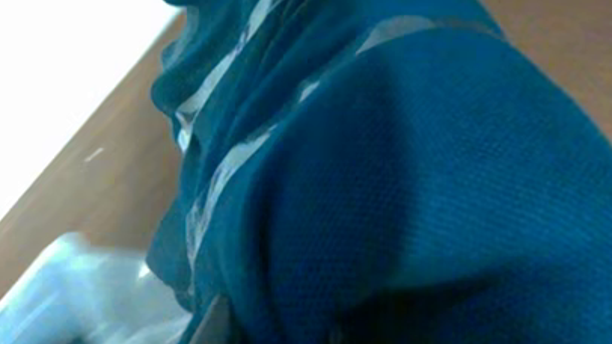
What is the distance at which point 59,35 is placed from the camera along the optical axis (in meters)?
0.491

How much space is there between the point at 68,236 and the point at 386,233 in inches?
24.51

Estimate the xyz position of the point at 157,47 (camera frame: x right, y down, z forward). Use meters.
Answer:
(-0.176, -0.147, 0.556)

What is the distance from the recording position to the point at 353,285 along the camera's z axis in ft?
0.249

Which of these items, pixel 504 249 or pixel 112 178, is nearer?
pixel 504 249

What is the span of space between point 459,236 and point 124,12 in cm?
51.9

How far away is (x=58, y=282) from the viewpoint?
16.70 inches

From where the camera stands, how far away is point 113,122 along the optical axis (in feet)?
1.912

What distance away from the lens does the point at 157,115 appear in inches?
21.34

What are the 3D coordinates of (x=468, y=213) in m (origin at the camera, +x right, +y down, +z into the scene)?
(0.024, 0.006, 0.078)

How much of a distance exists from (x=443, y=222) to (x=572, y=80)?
303 mm

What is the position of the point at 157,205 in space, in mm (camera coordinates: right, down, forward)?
(-164, 37, 527)

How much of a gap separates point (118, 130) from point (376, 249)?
0.560 meters

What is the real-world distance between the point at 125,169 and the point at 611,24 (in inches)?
18.87

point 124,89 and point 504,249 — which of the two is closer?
point 504,249

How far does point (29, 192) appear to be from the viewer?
0.668m

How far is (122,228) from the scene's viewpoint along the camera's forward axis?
554mm

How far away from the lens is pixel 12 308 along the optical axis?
0.438 meters

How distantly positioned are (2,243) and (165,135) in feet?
1.205

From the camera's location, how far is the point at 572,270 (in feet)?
0.260
